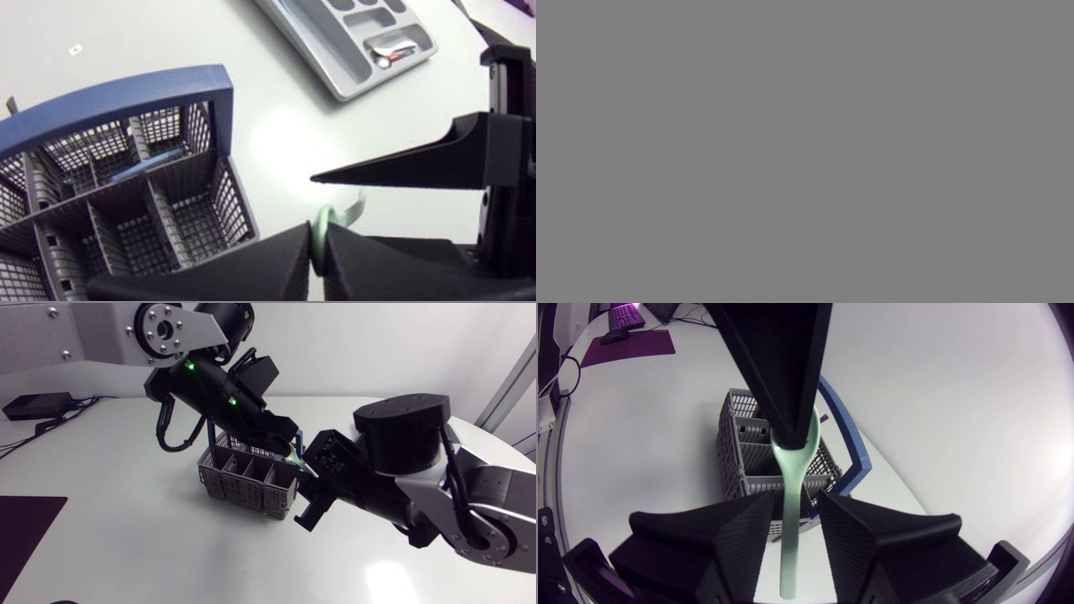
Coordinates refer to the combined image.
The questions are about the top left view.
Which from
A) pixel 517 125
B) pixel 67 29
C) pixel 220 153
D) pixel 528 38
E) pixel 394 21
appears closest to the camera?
pixel 517 125

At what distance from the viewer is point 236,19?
17.78 inches

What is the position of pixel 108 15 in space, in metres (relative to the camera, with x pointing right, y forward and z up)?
(-0.246, 0.400, 0.198)

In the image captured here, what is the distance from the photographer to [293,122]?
39.9cm

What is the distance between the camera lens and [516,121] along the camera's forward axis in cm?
9.6

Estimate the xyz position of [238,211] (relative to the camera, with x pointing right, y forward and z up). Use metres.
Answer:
(-0.026, 0.266, -0.052)

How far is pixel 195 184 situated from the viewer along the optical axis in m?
0.275

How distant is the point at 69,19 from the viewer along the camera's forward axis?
382 millimetres

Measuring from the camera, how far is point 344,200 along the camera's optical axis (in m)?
0.370

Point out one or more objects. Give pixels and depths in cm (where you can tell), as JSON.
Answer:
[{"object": "spoon", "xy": [339, 215]}, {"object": "basket", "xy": [107, 203], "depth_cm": 22.1}]

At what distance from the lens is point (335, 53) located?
465 millimetres

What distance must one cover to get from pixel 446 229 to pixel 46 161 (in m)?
0.489

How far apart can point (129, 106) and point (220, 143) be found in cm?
8.7

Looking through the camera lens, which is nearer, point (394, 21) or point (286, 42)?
point (286, 42)

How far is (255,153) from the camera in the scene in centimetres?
36.9

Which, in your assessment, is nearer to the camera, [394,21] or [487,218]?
[487,218]

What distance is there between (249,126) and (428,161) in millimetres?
285

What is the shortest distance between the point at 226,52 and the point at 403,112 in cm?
28.2
